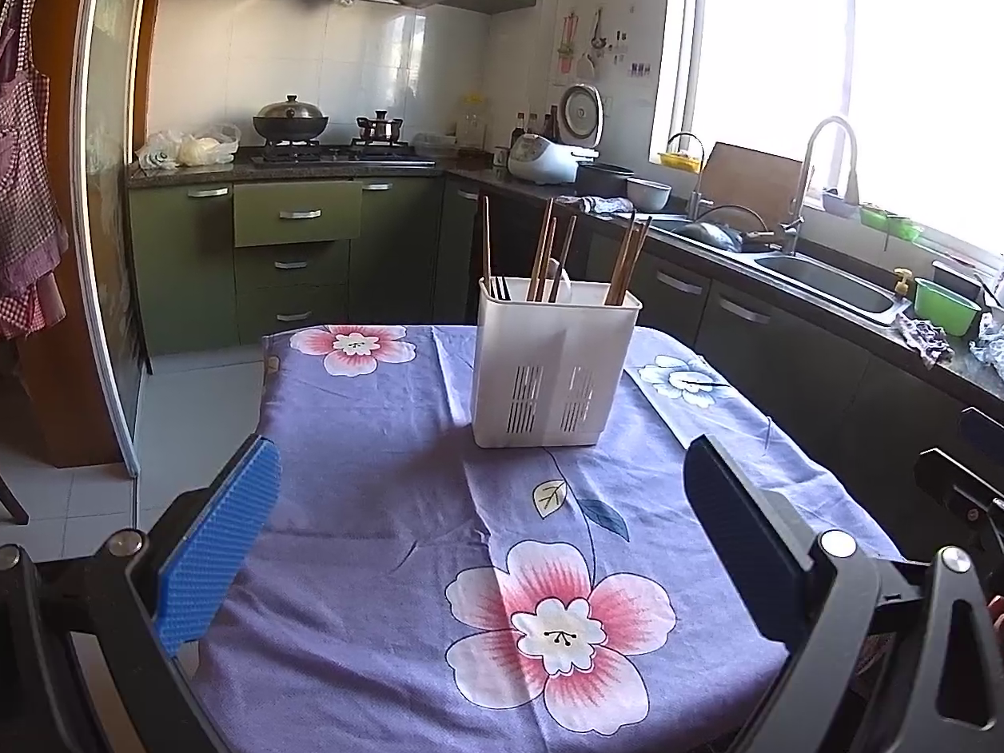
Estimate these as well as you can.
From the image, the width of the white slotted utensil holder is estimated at 6 inches.
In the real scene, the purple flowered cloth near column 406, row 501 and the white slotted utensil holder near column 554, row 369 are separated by 7 inches, point to point.
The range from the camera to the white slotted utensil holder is 17 inches.
